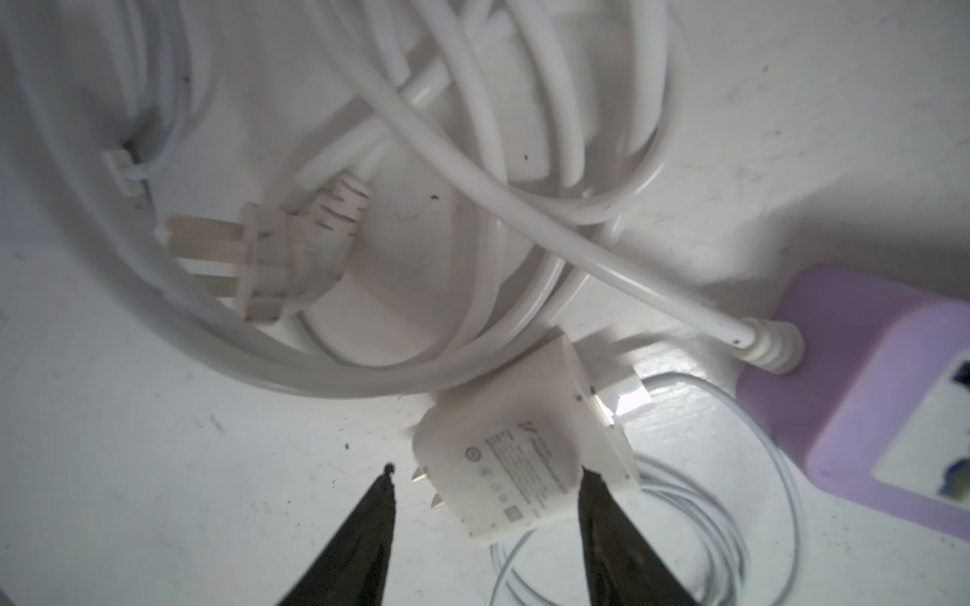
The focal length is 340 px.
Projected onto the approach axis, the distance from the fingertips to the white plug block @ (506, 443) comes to 1.2 centimeters.
